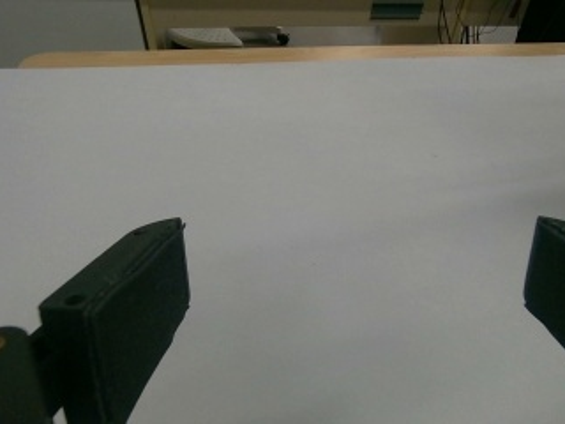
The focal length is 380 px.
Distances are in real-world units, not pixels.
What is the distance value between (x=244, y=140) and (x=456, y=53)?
0.37m

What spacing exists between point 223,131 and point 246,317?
0.16 m

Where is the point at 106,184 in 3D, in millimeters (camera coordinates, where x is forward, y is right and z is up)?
(243, -106, 17)

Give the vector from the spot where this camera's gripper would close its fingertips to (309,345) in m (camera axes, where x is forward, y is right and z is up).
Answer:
(0.053, -0.007, -0.050)

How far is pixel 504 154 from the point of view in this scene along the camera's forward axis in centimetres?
27.9

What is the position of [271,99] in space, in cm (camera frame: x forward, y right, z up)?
(33.1, -0.9, 9.6)

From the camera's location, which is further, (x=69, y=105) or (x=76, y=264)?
(x=69, y=105)

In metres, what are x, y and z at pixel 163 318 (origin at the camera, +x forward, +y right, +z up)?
(0.083, -0.025, -0.023)

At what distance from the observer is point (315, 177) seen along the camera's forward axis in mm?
253

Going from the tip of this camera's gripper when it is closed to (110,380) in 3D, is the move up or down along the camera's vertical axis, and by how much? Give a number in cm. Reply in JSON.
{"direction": "down", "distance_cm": 2.0}

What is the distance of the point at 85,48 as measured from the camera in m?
1.28

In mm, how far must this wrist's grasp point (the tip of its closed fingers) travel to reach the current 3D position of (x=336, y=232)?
105

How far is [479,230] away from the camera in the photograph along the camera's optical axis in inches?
8.62

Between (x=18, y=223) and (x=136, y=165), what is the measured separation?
7.2cm

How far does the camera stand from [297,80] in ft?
1.19

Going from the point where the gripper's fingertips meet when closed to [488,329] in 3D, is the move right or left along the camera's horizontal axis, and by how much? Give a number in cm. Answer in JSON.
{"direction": "right", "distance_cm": 7.7}

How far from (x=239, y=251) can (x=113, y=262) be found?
130 mm

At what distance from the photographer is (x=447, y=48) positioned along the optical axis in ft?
1.68

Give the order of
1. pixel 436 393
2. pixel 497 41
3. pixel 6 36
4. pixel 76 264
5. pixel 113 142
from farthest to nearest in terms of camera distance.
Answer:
pixel 497 41, pixel 6 36, pixel 113 142, pixel 76 264, pixel 436 393

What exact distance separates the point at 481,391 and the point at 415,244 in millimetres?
82

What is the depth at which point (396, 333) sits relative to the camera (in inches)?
6.68

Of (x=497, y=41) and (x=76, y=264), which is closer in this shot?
(x=76, y=264)

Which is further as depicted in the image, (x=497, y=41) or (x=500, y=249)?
(x=497, y=41)

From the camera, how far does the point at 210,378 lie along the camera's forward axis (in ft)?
0.51

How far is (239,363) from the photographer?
0.16 m

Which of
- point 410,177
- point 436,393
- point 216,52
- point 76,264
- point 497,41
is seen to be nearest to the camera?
point 436,393

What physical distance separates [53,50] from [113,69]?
44.48 inches
